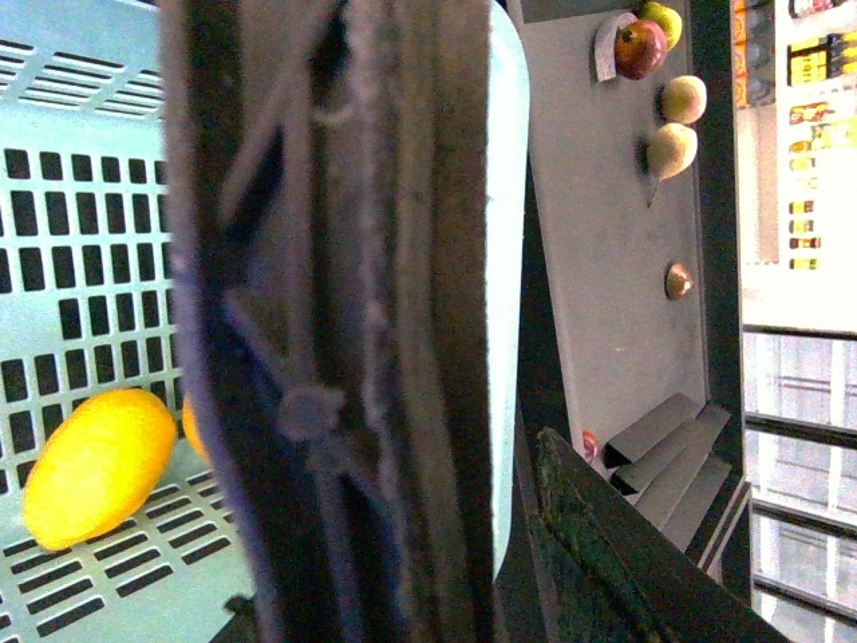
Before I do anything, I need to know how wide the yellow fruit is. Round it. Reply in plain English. I'd put it at 6 centimetres.
